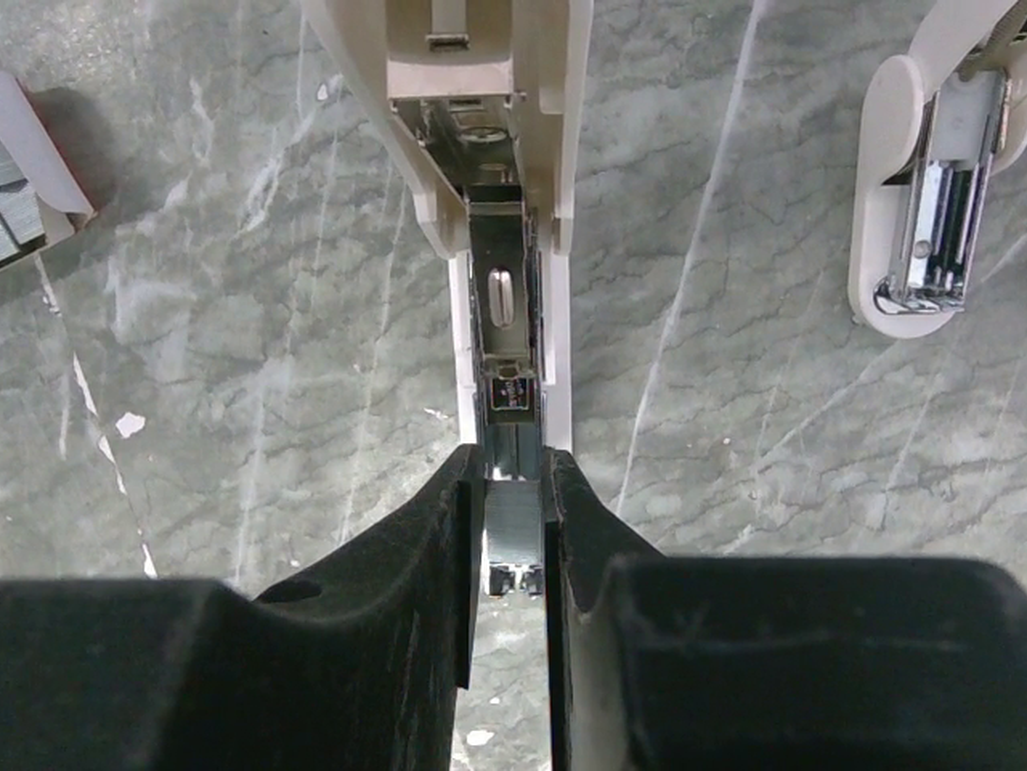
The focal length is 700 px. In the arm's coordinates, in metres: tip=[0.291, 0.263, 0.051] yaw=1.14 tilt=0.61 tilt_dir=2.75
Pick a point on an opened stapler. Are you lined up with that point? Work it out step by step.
Opened stapler: at (499, 193)
Going straight down, the gripper lands at: (518, 452)
Offset right in the picture ≈ -0.001 m
Offset up in the picture ≈ 0.057 m
Picture right, in the arm's axes = (cos(yaw), sin(yaw)) = (cos(1.14), sin(1.14)) = (0.418, 0.909)
Picture up, in the arm's axes = (-sin(yaw), cos(yaw)) = (-0.909, 0.418)
Move = offset right × picture right + offset up × picture up = -0.001 × (0.418, 0.909) + 0.057 × (-0.909, 0.418) = (-0.052, 0.023) m
New position = tip + move = (0.291, 0.263) + (-0.052, 0.023) = (0.239, 0.286) m
Distance to move = √((-0.052)² + 0.023²) = 0.057 m
Lined up (within 0.02 m)? 0.057 ≥ 0.02, so no
